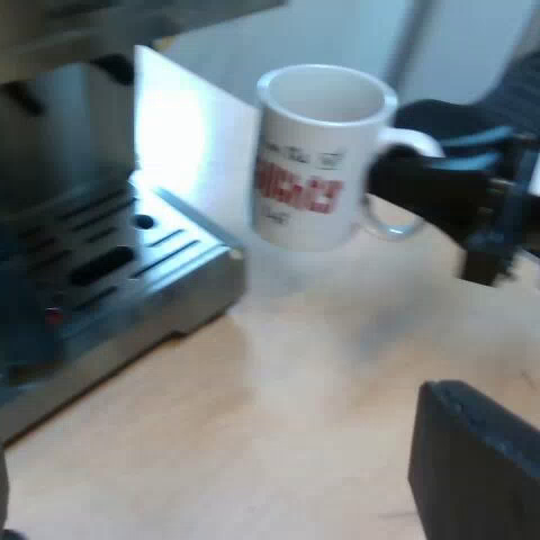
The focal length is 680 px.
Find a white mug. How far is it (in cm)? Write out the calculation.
Position in the image: (315, 152)
Opposite edges: (343, 241), (353, 69)
Apparent size = sqrt((353 - 343)^2 + (241 - 69)^2) = 172 px
Real size ≈ 10.9 cm
Distance = focal length * real size / apparent size = 680 * 10.9 / 172 = 43.1 cm
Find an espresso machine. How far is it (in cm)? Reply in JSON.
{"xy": [45, 168], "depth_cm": 47.2}
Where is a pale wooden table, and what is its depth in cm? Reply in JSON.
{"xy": [293, 383], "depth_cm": 47.9}
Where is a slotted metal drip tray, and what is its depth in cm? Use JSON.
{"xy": [159, 253], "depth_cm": 47.2}
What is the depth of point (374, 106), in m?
0.423
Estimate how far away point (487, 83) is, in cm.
129.1
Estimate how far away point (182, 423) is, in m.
0.439
